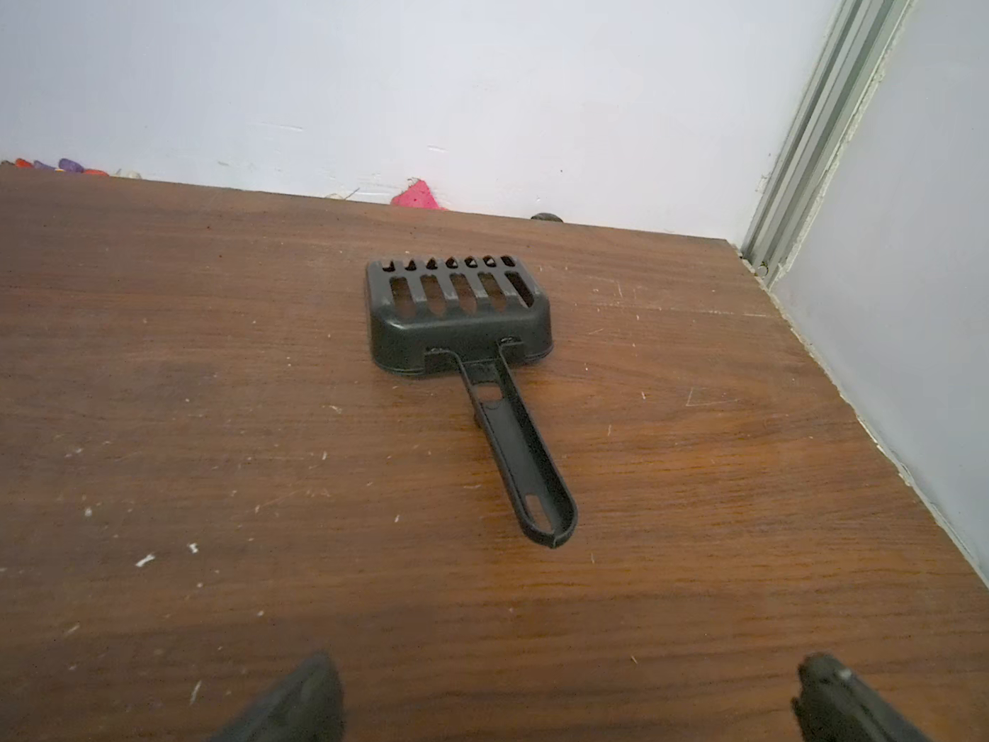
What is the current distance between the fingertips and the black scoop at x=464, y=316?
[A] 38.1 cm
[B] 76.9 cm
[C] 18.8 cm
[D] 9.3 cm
[C] 18.8 cm
